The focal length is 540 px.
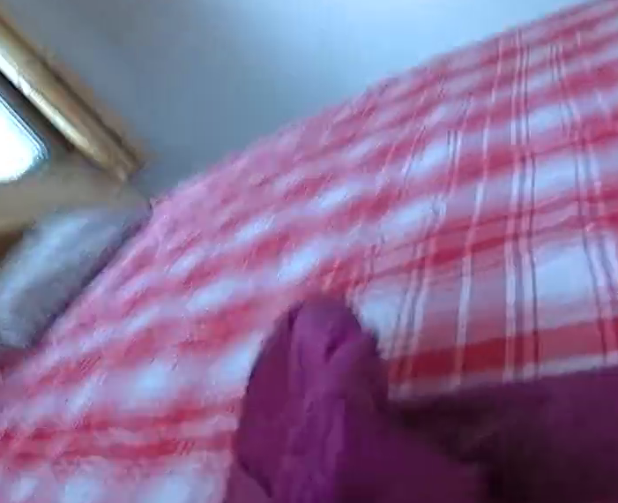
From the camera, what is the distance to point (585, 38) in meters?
0.772

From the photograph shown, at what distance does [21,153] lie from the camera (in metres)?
1.823

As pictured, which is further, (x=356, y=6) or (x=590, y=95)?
(x=356, y=6)

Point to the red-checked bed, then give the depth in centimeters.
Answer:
(616, 189), 40.9 centimeters

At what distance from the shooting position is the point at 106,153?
6.071ft

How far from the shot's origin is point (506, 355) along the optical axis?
33.5 centimetres

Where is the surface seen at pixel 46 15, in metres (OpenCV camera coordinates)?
(-1.069, -1.125, 2.056)

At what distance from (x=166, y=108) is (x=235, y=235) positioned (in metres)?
1.798

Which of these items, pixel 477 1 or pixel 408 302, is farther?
pixel 477 1

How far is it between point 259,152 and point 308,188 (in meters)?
0.563

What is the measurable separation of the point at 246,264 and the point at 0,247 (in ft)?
3.582

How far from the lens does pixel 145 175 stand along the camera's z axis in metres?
2.188

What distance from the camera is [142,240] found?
1331 millimetres

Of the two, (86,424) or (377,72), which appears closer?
(86,424)

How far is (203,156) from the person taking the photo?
2.566 metres

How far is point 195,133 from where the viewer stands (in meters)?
2.507

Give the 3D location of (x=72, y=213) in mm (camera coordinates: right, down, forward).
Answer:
(-698, -137, 1529)

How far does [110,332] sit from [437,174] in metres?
0.587
